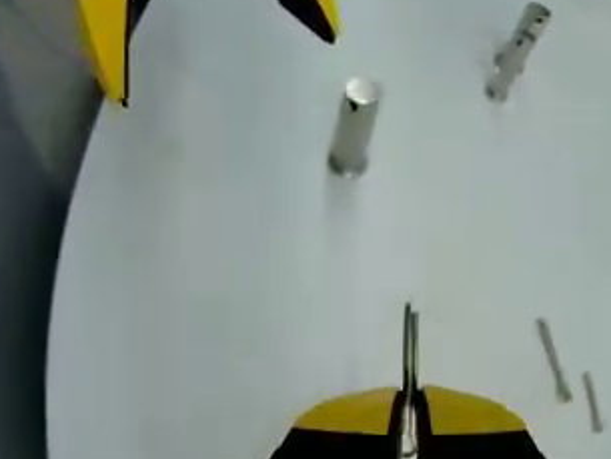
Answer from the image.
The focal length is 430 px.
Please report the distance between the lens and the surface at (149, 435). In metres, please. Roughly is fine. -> 0.19m
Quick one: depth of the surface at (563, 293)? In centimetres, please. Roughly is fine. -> 22cm
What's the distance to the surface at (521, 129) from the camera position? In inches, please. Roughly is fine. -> 11in
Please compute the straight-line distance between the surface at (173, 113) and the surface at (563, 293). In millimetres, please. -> 277mm
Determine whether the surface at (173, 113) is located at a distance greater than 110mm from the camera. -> yep
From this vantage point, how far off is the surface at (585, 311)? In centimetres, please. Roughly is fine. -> 22cm
